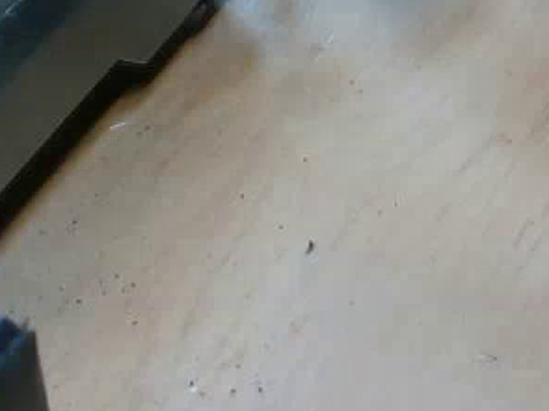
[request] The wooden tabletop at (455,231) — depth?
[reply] roughly 0.32 metres
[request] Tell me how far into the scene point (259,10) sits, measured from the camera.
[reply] roughly 0.39 metres
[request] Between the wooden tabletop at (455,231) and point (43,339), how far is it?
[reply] roughly 0.12 metres
